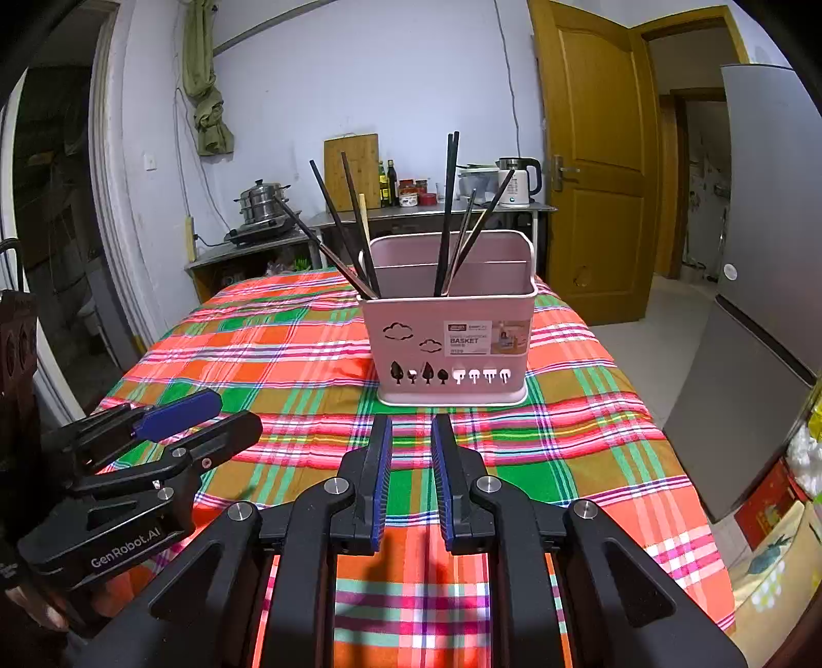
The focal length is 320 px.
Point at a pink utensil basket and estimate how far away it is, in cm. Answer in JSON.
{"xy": [458, 349], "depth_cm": 26.1}
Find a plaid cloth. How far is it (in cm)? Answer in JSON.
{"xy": [281, 346], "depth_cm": 41.8}
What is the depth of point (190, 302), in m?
1.35
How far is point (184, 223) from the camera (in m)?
1.22
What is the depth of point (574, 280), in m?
1.54
